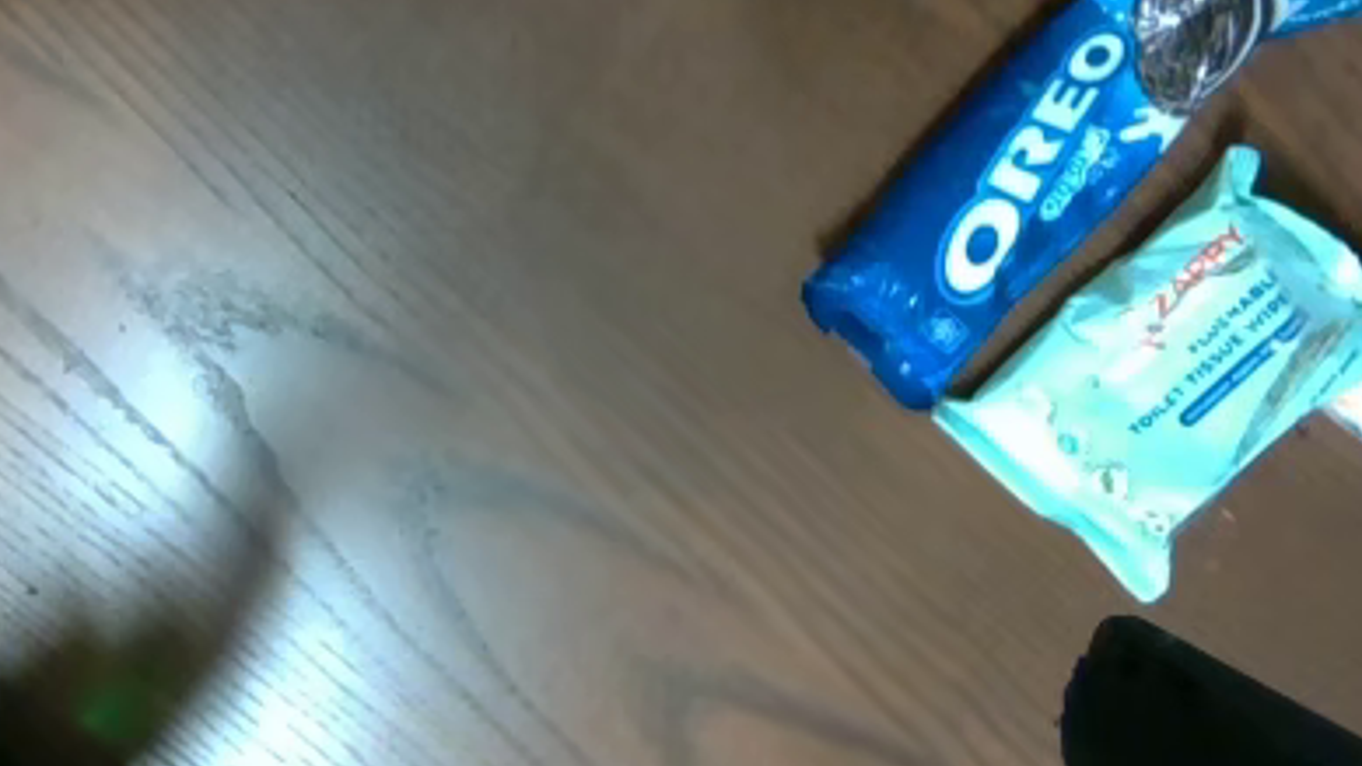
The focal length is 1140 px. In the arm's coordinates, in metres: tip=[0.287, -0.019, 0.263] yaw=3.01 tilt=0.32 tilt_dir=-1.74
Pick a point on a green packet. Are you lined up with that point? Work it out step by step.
Green packet: pixel (1237, 323)
Where the gripper would land: (506, 268)
Gap right in the picture ≈ 0.209 m
Gap up in the picture ≈ -0.009 m
Picture right, in the arm's axes = (cos(yaw), sin(yaw)) = (cos(3.01), sin(3.01)) = (-0.991, 0.131)
Picture up, in the arm's axes = (-sin(yaw), cos(yaw)) = (-0.131, -0.991)
Move = gap right · picture right + gap up · picture up = 0.209 · (-0.991, 0.131) + (-0.009) · (-0.131, -0.991) = (-0.206, 0.036) m
Goal = tip + move = (0.287, -0.019) + (-0.206, 0.036) = (0.081, 0.017) m
Distance to move = √((-0.206)² + 0.036²) = 0.209 m
Lined up (within 0.02 m)? 0.209 ≥ 0.02, so no
